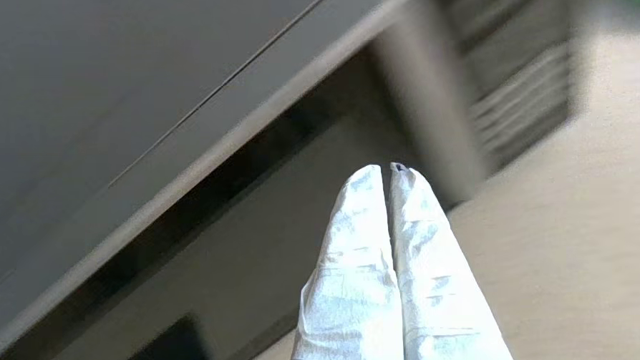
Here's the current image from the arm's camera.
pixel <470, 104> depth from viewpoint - 29.3 cm
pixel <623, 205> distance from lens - 37.1 cm
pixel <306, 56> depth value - 21.1 cm
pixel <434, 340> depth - 7.5 cm
